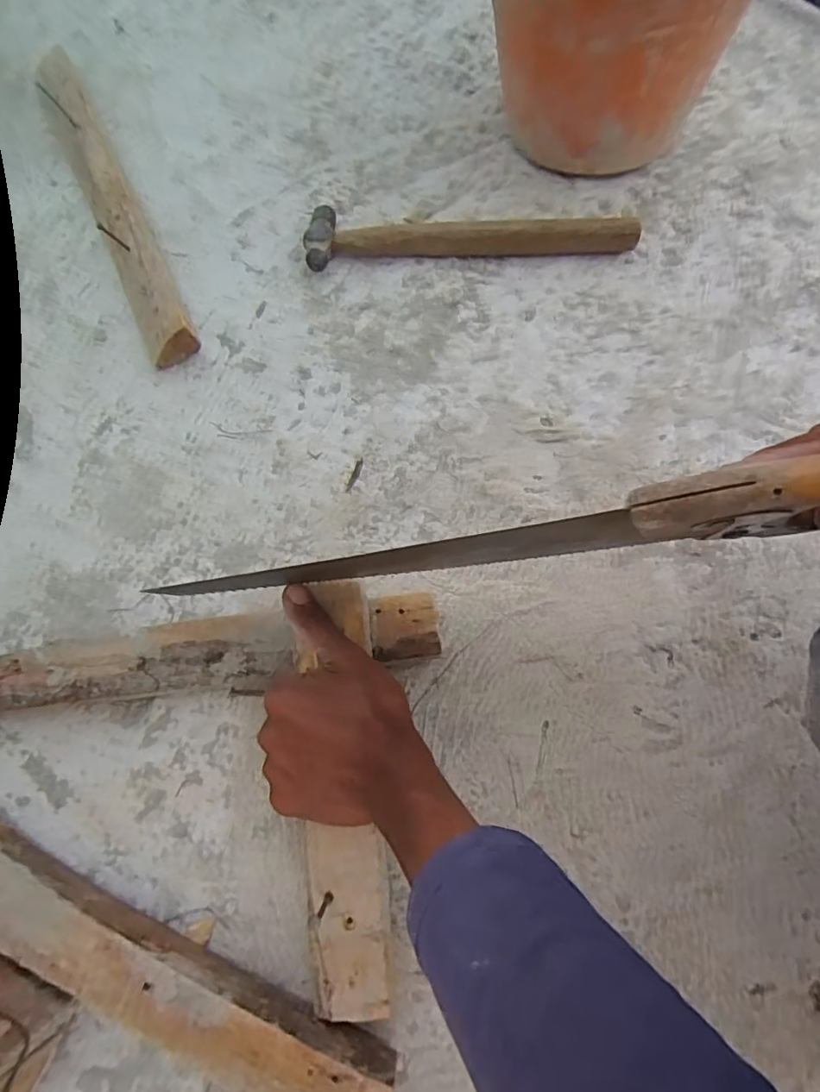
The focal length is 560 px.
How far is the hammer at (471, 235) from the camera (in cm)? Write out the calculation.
Edges: (302, 237), (640, 237)
Real span across the line of sight ≈ 34.8 cm
Apparent span = 640 − 302 = 338 px
Distance from the camera = focal length × real span ÷ apparent span = 560 × 34.8 ÷ 338 = 57.7 cm
